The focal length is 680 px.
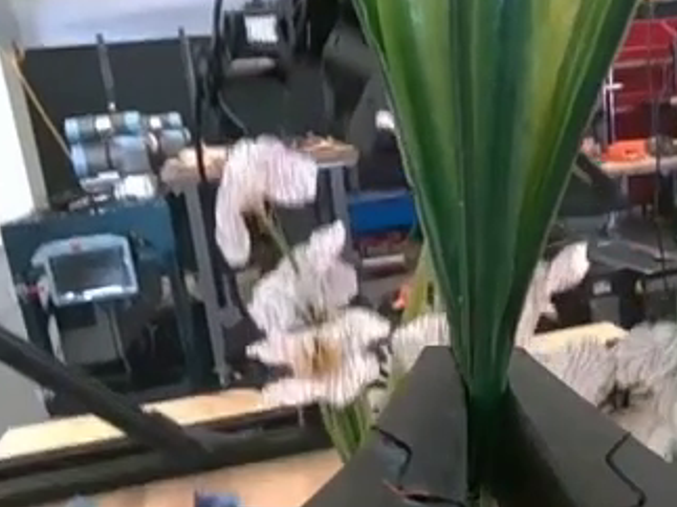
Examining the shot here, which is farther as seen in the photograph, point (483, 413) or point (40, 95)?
point (40, 95)

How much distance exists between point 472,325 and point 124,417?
0.604 m

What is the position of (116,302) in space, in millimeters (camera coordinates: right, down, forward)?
(-847, 191, 2718)

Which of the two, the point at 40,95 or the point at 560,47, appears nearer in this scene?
the point at 560,47

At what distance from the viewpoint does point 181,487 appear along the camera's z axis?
62.8 cm

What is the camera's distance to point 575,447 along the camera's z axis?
6.9cm

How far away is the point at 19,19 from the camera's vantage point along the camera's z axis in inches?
176.93

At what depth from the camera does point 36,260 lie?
2.599 metres

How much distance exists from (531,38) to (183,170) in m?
2.841

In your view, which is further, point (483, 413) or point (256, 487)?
point (256, 487)

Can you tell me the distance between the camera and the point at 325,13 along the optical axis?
444 millimetres

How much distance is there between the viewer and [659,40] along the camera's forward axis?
4165 mm

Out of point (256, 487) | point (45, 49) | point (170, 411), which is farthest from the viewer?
point (45, 49)

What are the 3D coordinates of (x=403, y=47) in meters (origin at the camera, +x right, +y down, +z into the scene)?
(0.008, -0.025, 0.083)

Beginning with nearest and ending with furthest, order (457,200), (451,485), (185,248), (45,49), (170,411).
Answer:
(451,485) < (457,200) < (170,411) < (185,248) < (45,49)

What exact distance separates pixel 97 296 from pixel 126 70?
7.326 feet

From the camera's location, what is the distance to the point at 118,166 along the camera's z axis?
2.666 metres

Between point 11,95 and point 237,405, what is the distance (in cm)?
442.2

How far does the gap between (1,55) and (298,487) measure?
466.9 cm

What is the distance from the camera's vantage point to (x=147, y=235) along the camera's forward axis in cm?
265.6

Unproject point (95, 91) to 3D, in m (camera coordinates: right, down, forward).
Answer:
(-1.498, -1.012, 4.406)

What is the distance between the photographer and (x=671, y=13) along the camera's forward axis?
14.225 feet

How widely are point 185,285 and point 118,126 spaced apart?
2.302 feet
